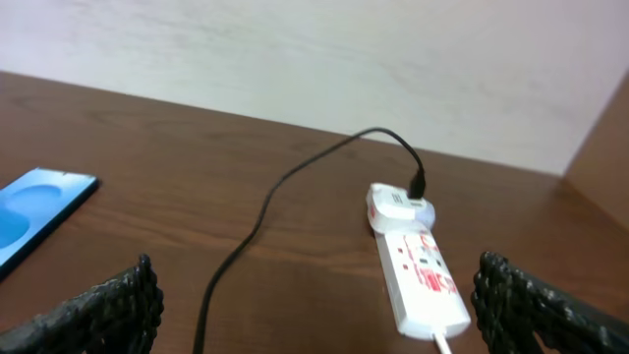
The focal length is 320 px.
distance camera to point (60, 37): 54.7 centimeters
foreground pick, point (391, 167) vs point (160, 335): Point (160, 335)
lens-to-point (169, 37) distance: 54.3 centimeters
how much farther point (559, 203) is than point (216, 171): 10.2 centimeters
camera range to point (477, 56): 54.7 centimeters
